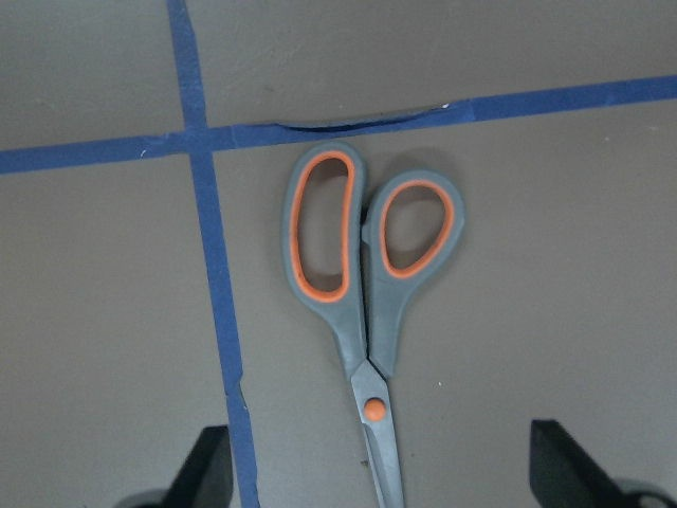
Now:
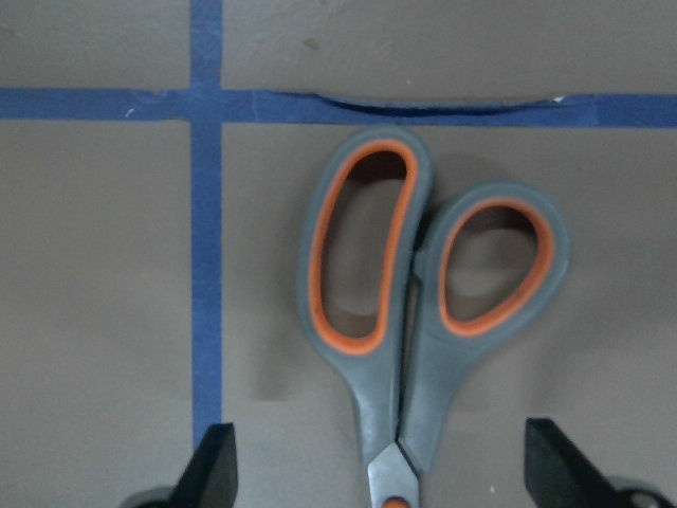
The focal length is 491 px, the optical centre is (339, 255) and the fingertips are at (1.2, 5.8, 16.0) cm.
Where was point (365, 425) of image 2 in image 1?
[344, 350]
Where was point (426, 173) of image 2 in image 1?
[361, 170]
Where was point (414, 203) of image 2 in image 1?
[355, 192]
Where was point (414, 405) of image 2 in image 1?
[376, 331]
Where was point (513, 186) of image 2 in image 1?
[421, 171]
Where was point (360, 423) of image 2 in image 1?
[340, 349]
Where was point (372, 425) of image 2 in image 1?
[349, 349]
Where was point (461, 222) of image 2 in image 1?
[390, 201]
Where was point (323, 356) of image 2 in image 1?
[308, 307]
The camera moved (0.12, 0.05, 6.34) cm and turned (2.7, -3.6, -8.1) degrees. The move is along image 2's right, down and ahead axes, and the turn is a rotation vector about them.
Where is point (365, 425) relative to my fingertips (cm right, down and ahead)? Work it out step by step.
In image 1: (344, 350)
Lens distortion: small
With the camera's turn undone = (344, 350) rotated by (-2.7, 3.6, 8.1) degrees = (360, 376)
Disparity in y = 376 - 425 = -49 px
Pixels from centre = 376 - 255 = 121 px
Depth = (focal length * move down - pixels from centre * move ahead) / disparity = (491 * 0.05 - 121 * 6.34) / (-49) = (24.55 - 767.14) / (-49) = -742.59 / (-49) = 15.2 cm
Right of the camera = (x - centre x) * depth / focal length = (365 - 339) * 15.2 / 491 = 0.8 cm
Down from the camera = (y - centre y) * depth / focal length = (425 - 255) * 15.2 / 491 = 5.3 cm
Offset = (right, down, depth) - fingertips = (0.8, 5.3, 15.2) - (1.2, 5.8, 16.0) = (-0.4, -0.5, -0.8) cm
Between the fingers? yes
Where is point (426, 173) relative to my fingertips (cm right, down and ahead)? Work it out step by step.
In image 1: (361, 170)
Lens distortion: small
With the camera's turn undone = (361, 170) rotated by (-2.7, 3.6, 8.1) degrees = (402, 199)
Disparity in y = 199 - 173 = 26 px
Pixels from centre = 199 - 255 = -56 px
Depth = (focal length * move down - pixels from centre * move ahead) / disparity = (491 * 0.05 - (-56) * 6.34) / 26 = (24.55 - (-355.04)) / 26 = 379.59 / 26 = 14.6 cm
Right of the camera = (x - centre x) * depth / focal length = (426 - 339) * 14.6 / 491 = 2.6 cm
Down from the camera = (y - centre y) * depth / focal length = (173 - 255) * 14.6 / 491 = -2.4 cm
Offset = (right, down, depth) - fingertips = (2.6, -2.4, 14.6) - (1.2, 5.8, 16.0) = (1.4, -8.2, -1.4) cm
Between the fingers? no
